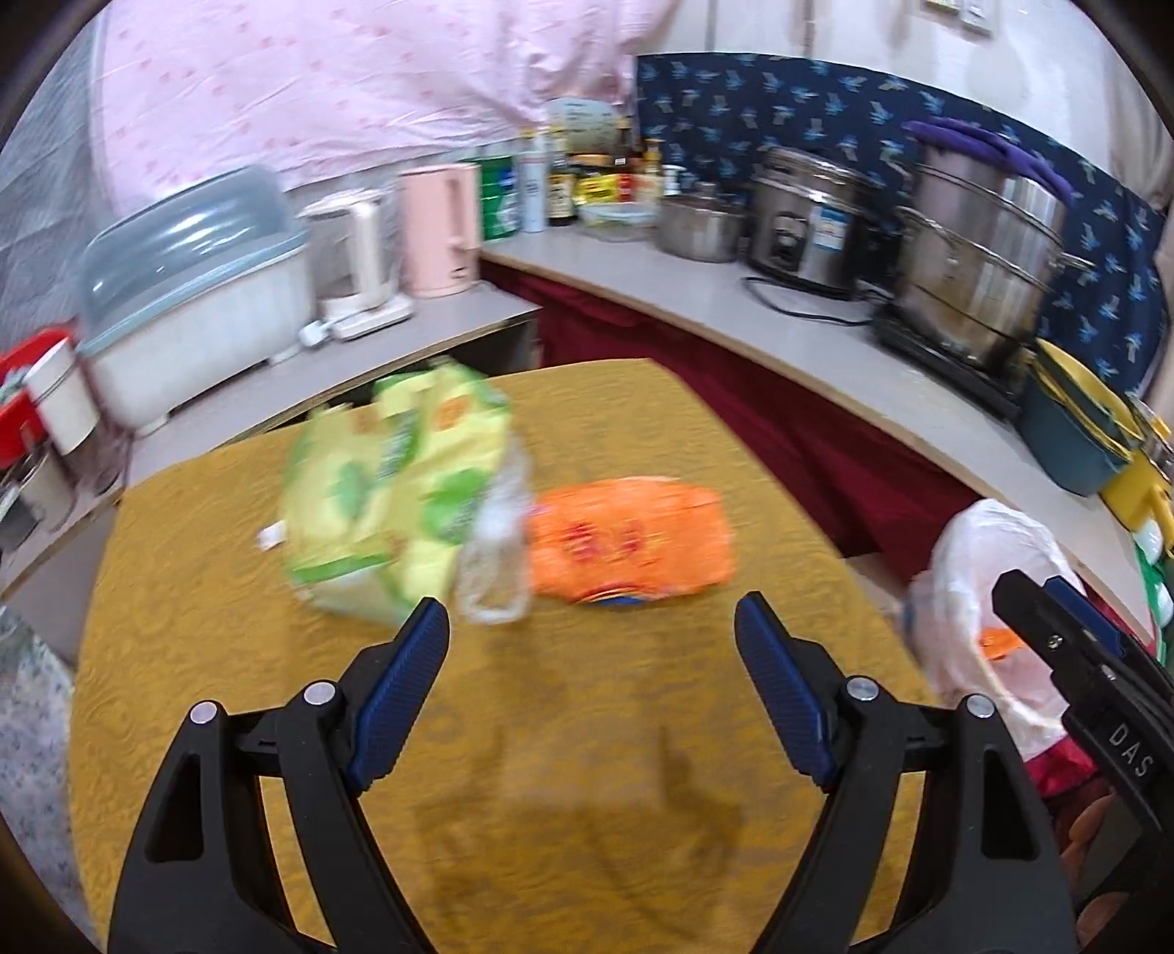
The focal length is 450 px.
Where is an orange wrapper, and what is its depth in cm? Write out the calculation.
Location: (635, 540)
Endpoints: (530, 540), (733, 538)
Apparent span = √((733 − 530)² + (540 − 538)²) = 203 px
Real span ≈ 13.2 cm
Depth = focal length × real span / apparent span = 450 × 13.2 / 203 = 29.3 cm
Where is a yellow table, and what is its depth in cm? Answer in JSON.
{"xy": [588, 771], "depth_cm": 20.2}
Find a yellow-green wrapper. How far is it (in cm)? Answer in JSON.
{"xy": [397, 485], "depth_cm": 24.1}
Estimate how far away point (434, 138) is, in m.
0.701
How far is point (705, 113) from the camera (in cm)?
84.0
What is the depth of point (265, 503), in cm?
32.5
